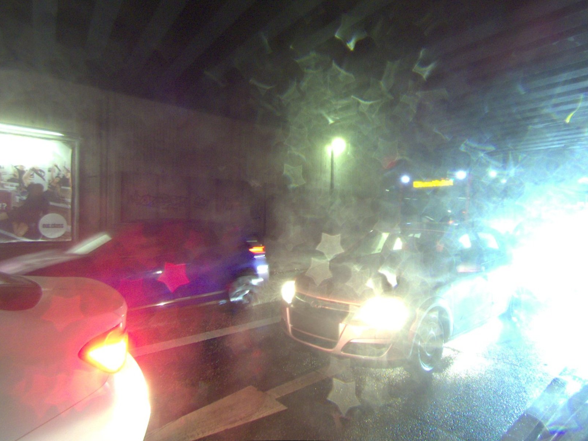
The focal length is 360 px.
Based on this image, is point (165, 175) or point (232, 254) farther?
point (165, 175)

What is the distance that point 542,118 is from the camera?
14262mm

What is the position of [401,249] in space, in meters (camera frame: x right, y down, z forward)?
(1.63, 0.42, 5.60)

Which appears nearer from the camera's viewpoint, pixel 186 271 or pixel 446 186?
pixel 186 271

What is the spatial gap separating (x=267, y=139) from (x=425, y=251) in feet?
32.1

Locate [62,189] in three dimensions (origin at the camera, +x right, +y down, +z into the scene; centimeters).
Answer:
(-599, -76, 936)

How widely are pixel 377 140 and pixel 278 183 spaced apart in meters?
7.17

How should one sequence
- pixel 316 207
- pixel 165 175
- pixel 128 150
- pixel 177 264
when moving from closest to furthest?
pixel 177 264 → pixel 128 150 → pixel 165 175 → pixel 316 207

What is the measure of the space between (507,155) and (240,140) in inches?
713

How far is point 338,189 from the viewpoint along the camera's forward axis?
55.7 ft

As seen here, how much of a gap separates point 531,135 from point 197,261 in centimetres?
1779

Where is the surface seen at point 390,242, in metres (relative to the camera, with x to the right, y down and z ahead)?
(1.48, 0.33, 5.65)

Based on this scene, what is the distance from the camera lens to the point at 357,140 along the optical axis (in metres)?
19.1

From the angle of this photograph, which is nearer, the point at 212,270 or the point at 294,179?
the point at 212,270

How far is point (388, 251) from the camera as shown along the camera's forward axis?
5.64 m

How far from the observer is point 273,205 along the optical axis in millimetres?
14327

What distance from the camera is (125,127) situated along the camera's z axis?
10.5m

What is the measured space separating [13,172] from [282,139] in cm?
888

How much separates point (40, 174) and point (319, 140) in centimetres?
1052

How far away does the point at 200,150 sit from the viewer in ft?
39.8

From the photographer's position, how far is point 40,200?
355 inches

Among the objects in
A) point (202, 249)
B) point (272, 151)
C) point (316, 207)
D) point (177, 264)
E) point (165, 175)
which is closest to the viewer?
point (177, 264)

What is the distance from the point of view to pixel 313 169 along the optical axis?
622 inches
